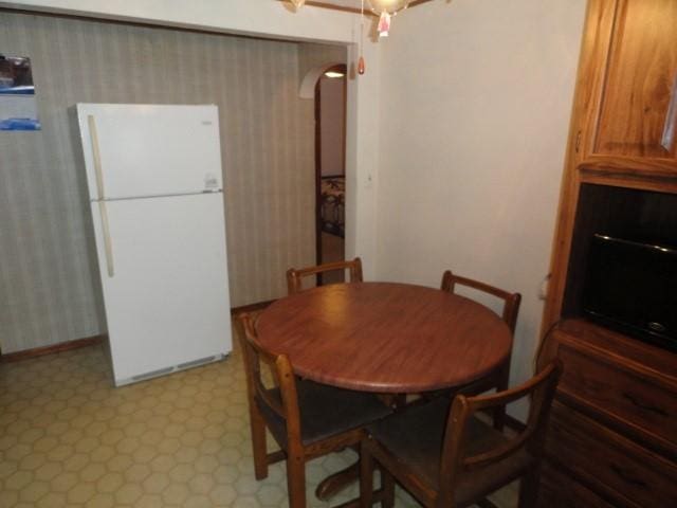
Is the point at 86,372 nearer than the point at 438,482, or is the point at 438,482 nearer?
the point at 438,482

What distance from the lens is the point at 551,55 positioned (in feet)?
6.61

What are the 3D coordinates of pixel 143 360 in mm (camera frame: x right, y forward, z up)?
(-1229, 2875, -670)

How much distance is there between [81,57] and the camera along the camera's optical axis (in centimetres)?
299

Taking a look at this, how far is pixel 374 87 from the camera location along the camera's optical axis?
10.00ft

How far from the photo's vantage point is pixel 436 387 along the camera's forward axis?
1.48 metres

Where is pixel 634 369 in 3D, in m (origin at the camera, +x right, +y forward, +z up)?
(0.92, 1.42, -0.36)

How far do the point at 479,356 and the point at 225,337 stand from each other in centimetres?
201

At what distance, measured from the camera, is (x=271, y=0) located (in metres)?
2.60

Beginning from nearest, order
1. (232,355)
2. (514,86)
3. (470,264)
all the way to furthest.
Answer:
(514,86) < (470,264) < (232,355)

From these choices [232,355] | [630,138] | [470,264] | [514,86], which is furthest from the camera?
[232,355]

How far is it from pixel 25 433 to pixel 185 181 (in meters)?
1.61

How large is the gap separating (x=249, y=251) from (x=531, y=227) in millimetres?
2402

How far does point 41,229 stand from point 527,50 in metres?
3.14

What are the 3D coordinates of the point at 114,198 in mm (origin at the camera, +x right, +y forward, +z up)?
(-1261, 2572, 313)

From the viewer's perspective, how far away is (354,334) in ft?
5.94

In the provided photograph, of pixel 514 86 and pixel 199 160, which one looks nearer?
pixel 514 86

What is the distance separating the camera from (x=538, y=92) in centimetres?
209

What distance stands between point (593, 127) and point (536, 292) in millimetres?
980

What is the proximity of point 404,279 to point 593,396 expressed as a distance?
1658 millimetres

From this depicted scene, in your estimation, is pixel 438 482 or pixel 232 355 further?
pixel 232 355

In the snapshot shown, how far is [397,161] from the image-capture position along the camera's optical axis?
3.00m

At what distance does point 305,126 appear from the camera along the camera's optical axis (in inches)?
154
